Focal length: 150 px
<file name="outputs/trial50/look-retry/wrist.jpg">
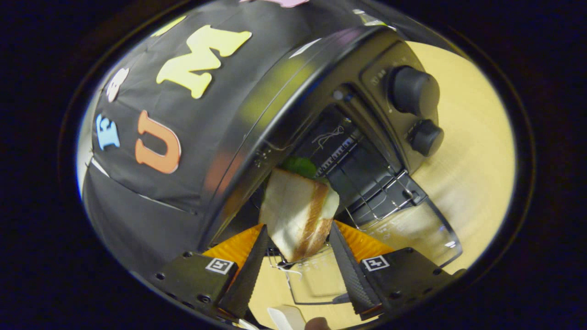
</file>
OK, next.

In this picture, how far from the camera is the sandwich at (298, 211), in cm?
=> around 12.9 cm
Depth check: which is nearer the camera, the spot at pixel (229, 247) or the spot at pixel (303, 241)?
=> the spot at pixel (229, 247)
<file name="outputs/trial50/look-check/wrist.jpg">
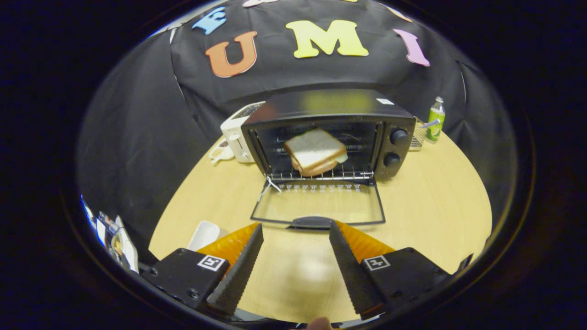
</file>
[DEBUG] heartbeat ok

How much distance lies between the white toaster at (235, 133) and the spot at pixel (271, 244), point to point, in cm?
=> around 33.1 cm
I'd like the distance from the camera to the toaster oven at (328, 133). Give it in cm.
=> around 33.3 cm
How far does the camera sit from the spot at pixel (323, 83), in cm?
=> around 56.0 cm
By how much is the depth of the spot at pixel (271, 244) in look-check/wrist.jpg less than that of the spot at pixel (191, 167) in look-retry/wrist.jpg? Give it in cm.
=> 26.9 cm
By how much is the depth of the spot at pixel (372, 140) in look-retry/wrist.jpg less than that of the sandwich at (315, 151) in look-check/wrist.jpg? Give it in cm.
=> 20.6 cm
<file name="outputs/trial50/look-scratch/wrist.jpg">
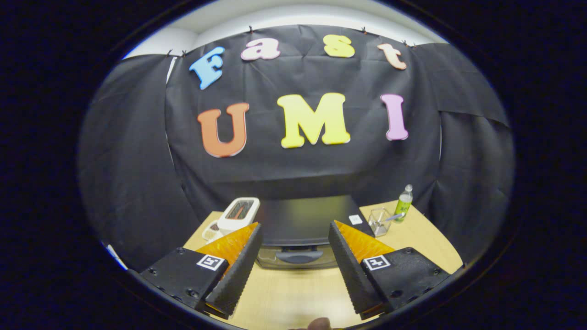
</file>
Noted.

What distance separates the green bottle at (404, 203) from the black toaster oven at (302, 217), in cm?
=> around 43.0 cm
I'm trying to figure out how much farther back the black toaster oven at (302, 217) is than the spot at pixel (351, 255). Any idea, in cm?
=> around 31.0 cm
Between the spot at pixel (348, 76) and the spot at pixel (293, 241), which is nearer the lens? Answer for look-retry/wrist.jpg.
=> the spot at pixel (348, 76)
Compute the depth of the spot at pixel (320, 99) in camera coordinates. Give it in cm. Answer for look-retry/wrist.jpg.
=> around 6.3 cm
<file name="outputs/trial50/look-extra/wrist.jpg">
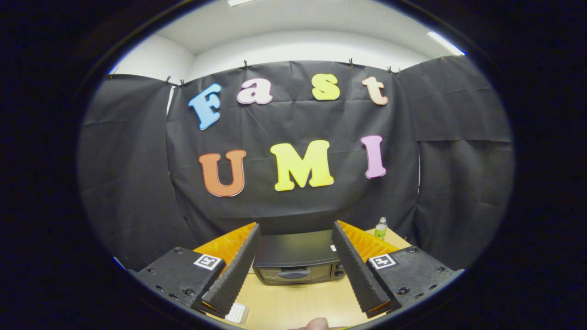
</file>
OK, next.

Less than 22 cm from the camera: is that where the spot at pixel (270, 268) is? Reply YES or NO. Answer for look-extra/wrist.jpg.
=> NO
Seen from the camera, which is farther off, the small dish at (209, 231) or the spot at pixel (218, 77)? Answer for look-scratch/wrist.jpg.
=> the spot at pixel (218, 77)
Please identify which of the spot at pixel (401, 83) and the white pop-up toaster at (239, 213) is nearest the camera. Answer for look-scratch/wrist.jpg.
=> the white pop-up toaster at (239, 213)
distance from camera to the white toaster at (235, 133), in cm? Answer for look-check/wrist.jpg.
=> around 37.4 cm
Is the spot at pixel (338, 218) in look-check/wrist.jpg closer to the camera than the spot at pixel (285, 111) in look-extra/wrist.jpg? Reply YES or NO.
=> YES
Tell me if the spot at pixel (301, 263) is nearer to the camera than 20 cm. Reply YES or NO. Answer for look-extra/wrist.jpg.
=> NO
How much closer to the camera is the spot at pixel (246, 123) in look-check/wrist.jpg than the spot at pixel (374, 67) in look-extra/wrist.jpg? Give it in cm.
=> 63.0 cm
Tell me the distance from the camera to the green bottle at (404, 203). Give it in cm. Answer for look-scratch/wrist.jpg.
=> around 47.0 cm
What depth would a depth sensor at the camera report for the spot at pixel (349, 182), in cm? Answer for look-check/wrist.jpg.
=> around 33.5 cm
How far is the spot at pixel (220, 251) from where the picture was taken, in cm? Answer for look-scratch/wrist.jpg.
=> around 8.0 cm
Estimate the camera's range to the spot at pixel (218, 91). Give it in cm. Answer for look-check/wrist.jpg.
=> around 60.1 cm
